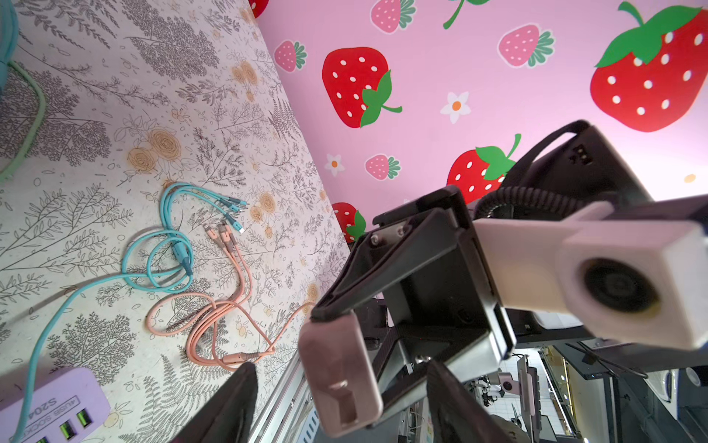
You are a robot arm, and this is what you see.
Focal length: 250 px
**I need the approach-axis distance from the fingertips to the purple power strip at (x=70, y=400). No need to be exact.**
5 cm

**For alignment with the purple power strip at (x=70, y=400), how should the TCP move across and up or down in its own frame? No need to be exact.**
left 21 cm / down 10 cm

